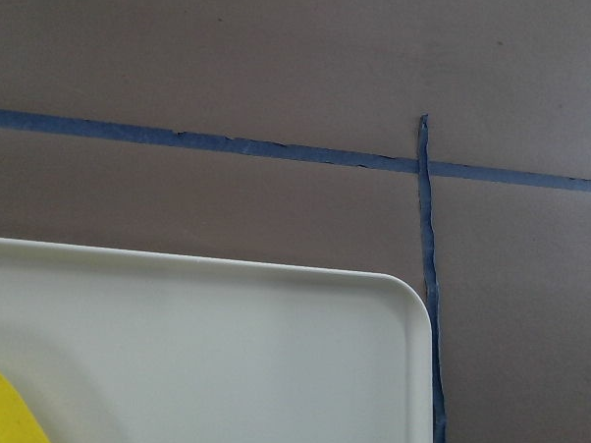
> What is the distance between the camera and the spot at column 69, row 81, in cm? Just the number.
25.2
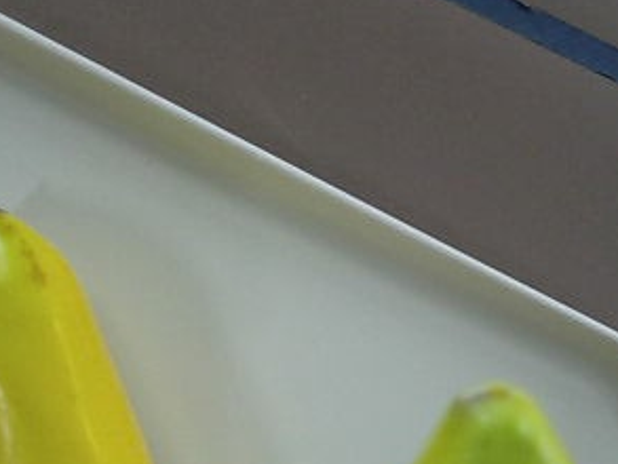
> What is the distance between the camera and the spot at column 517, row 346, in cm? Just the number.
26.4
